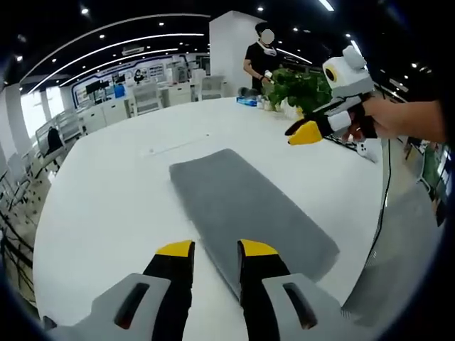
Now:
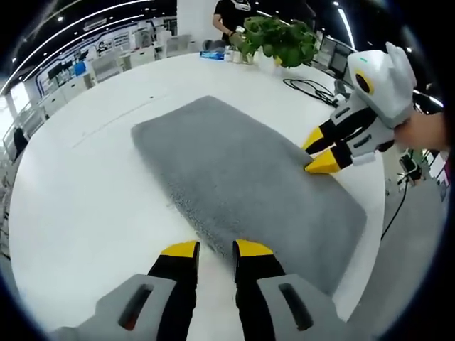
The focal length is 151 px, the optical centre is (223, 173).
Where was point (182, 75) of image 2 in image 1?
[226, 120]
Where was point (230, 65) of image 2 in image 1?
[262, 113]
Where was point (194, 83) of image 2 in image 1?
[237, 128]
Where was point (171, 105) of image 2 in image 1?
[224, 143]
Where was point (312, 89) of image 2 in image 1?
hidden
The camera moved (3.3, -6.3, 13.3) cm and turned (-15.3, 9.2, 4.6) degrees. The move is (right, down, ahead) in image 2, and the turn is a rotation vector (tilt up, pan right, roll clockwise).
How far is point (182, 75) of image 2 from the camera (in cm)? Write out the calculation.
In image 1: (226, 120)
Lens distortion: too large to triangulate
Depth ≈ 44.6 cm
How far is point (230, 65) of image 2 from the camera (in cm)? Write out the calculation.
In image 1: (262, 113)
Lens distortion: too large to triangulate
Depth ≈ 56.4 cm
